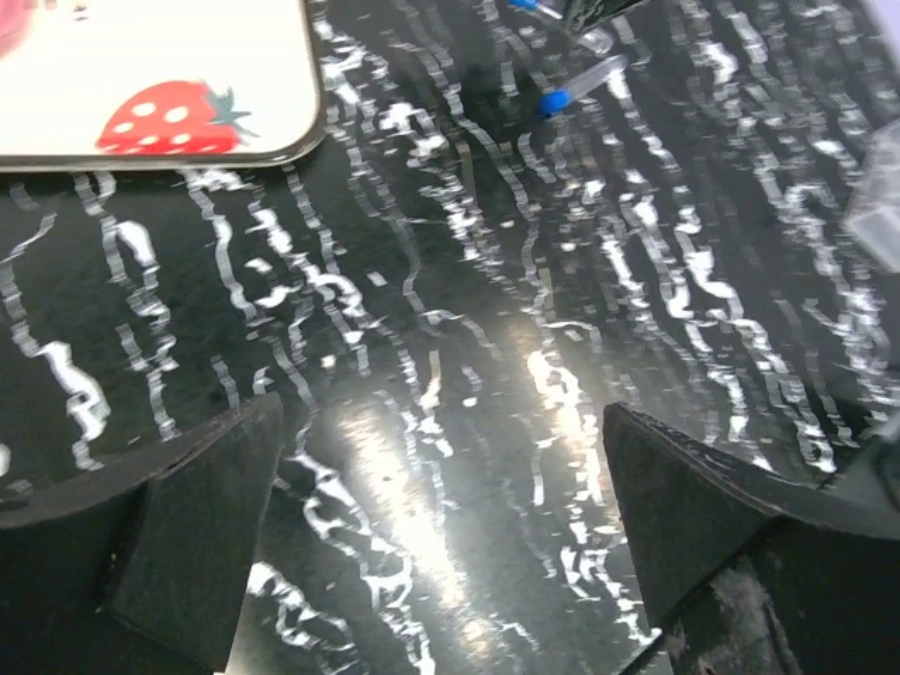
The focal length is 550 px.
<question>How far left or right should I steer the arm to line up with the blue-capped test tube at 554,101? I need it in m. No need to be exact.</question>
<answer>About 0.08 meters right, I think.</answer>
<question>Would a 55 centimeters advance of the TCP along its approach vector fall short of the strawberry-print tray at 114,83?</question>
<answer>no</answer>
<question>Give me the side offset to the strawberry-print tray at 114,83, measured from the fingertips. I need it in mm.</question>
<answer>188 millimeters left, approximately.</answer>
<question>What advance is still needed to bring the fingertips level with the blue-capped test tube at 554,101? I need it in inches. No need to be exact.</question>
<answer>Close to 12 inches.</answer>
